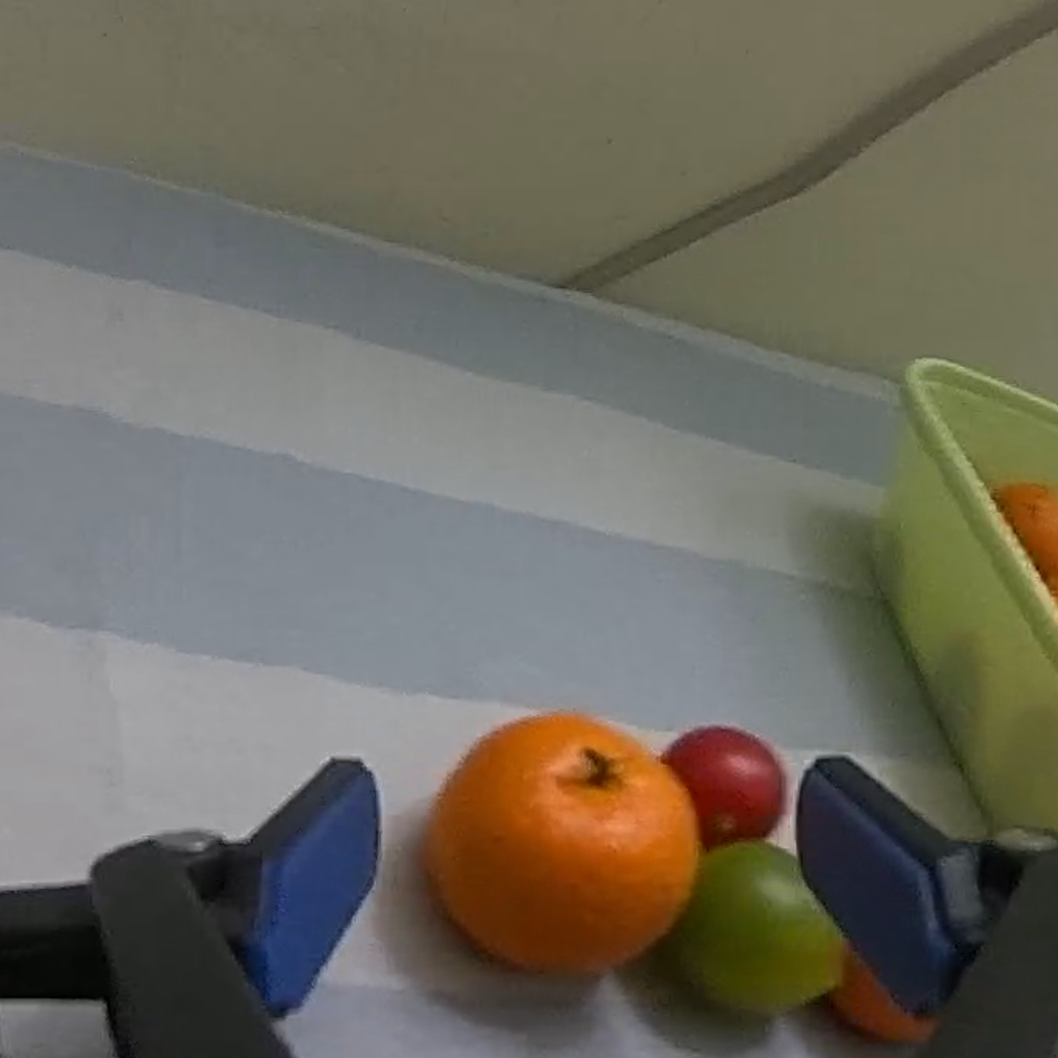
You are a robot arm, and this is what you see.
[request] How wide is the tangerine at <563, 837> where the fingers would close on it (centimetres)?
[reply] That'd be about 4 cm.
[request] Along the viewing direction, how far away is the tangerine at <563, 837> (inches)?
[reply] 6 in, roughly.
